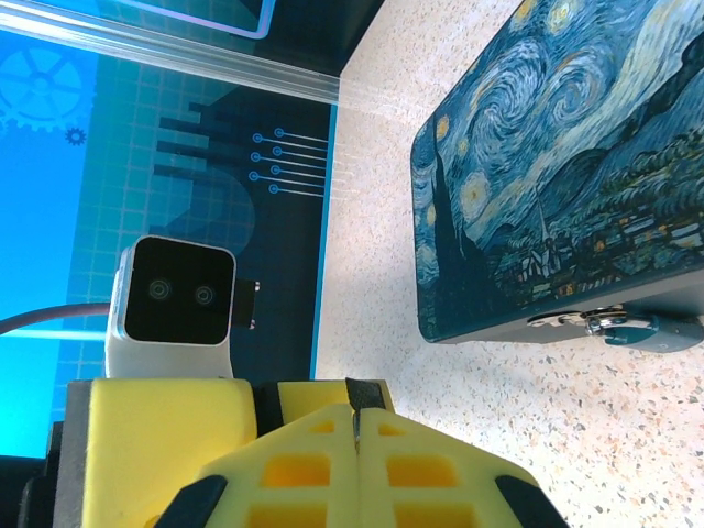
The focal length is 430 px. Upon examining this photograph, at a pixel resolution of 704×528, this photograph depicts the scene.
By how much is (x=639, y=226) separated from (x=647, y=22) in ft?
0.194

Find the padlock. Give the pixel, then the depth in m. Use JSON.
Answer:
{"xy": [616, 323], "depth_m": 0.162}

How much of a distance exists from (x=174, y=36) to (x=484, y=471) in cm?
85.6

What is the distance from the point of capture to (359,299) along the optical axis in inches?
21.88

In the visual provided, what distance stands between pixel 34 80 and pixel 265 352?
0.587m

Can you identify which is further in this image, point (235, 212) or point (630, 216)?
point (235, 212)

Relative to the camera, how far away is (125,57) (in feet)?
2.383

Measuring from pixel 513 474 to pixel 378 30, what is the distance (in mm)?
646

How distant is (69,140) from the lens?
0.702 metres

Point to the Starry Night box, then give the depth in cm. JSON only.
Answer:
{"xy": [550, 187], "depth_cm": 15.2}

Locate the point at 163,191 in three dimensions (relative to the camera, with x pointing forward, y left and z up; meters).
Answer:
(0.744, 0.330, 0.133)

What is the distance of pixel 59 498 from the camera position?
10.1 cm

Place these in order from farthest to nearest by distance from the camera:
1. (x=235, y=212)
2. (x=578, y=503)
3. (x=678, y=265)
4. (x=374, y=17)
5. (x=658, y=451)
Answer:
(x=235, y=212)
(x=374, y=17)
(x=578, y=503)
(x=658, y=451)
(x=678, y=265)

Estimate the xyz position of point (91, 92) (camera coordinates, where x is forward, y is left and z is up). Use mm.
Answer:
(715, 440, 295)

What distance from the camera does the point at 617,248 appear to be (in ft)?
0.410

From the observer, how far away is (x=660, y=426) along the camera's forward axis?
0.180m

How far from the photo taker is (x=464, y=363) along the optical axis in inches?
12.57

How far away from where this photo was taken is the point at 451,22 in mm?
393

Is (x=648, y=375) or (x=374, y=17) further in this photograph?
(x=374, y=17)
